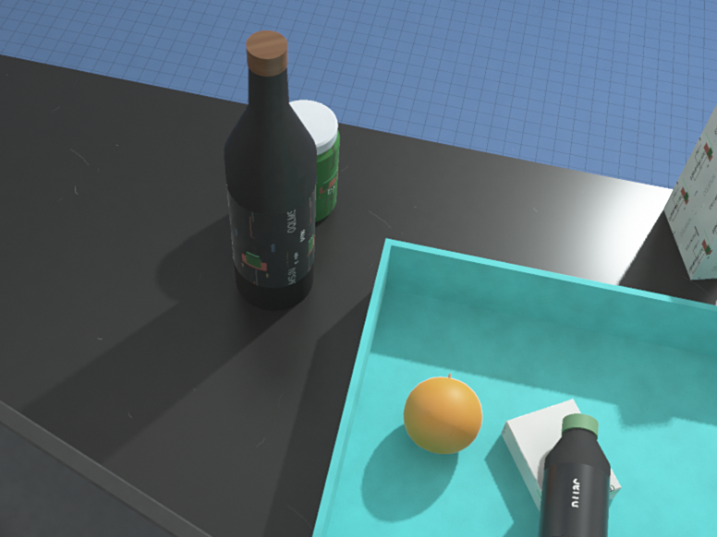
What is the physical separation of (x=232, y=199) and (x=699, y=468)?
0.471 m

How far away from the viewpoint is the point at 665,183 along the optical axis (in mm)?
1880

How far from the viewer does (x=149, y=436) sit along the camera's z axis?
82.4cm

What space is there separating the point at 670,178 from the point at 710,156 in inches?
40.93

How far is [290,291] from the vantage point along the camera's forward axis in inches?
34.78

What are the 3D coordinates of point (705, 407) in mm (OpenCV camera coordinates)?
(319, 128, 867)

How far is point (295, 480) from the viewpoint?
0.809 meters

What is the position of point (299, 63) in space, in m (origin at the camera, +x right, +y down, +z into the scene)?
(-0.125, -0.439, 2.017)

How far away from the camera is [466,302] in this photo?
91.3cm

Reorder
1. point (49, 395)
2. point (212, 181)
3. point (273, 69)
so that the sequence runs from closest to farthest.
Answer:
1. point (273, 69)
2. point (49, 395)
3. point (212, 181)

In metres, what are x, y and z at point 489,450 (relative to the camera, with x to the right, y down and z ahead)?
(0.115, 0.161, 0.831)

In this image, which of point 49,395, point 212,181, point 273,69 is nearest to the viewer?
point 273,69

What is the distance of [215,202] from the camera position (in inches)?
38.39

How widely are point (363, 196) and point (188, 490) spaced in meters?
0.357

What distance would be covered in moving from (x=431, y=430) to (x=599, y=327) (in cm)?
22.1

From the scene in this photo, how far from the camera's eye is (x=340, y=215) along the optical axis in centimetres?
97.4

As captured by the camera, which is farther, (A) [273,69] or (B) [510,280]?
(B) [510,280]

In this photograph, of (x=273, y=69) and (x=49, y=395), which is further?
(x=49, y=395)

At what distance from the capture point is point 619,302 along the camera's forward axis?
860mm

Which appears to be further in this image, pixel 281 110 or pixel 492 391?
pixel 492 391

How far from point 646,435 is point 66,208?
606mm

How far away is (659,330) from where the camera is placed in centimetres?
88.3

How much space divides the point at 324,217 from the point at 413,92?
3.545 feet
